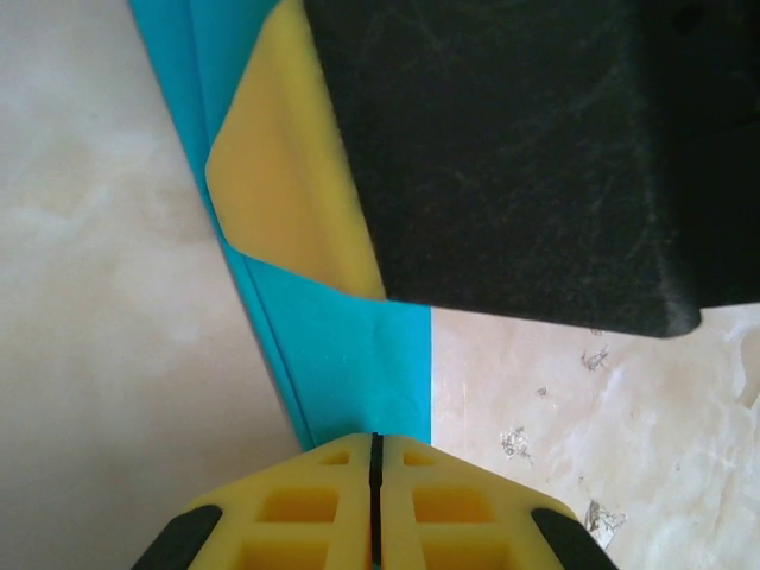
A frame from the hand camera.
(1) pointing line of jaws within 0.8 centimetres of the cyan-blue paper sheet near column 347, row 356
Reply YES or NO.
Solution: NO
(2) How far should the end effector advance along its axis to be level with the cyan-blue paper sheet?
Solution: 1.0 centimetres
